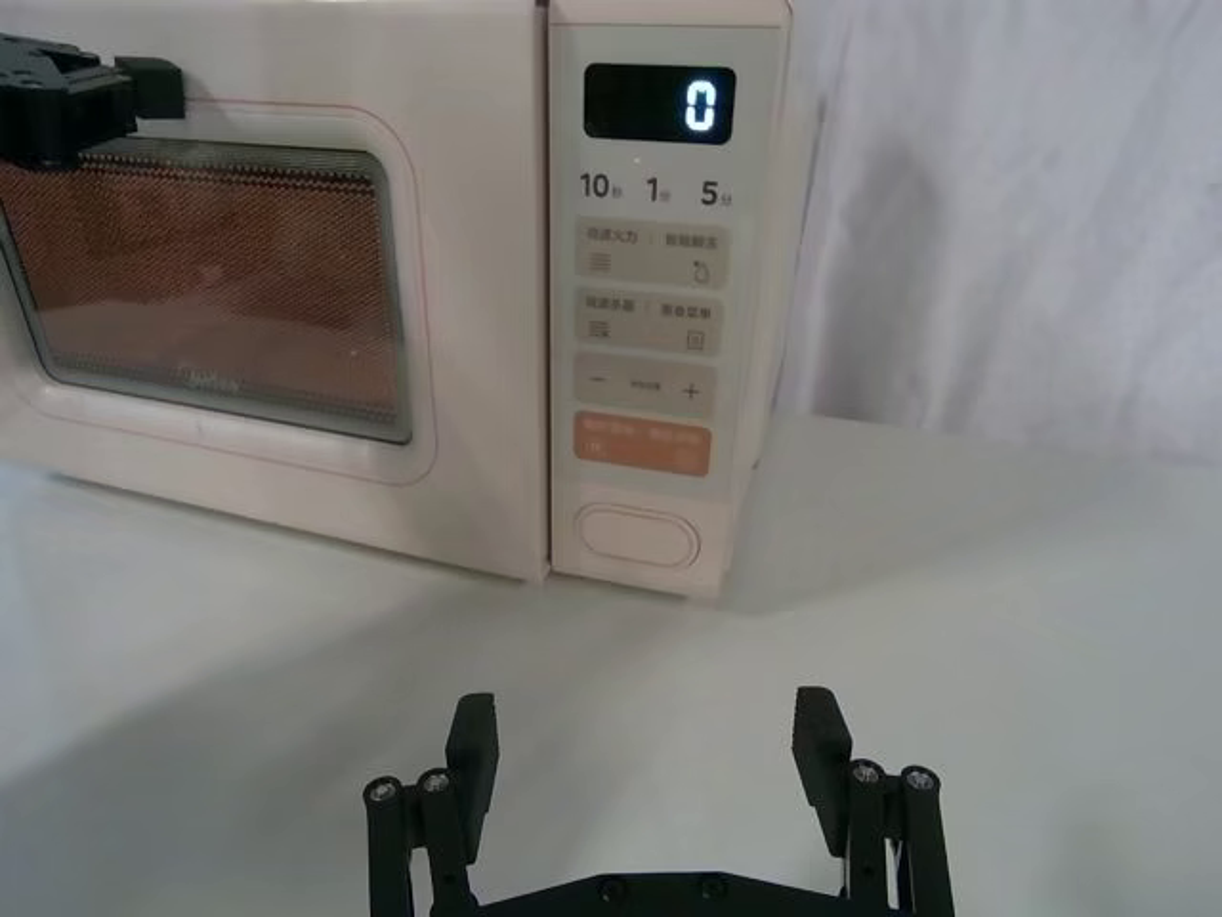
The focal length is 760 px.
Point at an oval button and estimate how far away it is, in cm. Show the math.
Position in the image: (634, 537)
Opposite edges: (578, 525), (700, 547)
Size in pixels = √((700 - 578)² + (547 - 525)²) = 124 px
Physical size ≈ 5.6 cm
Distance = focal length × physical size / size in pixels = 760 × 5.6 / 124 = 34.3 cm
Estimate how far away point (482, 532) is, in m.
0.367
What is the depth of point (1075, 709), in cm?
31.3
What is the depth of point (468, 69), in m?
0.270
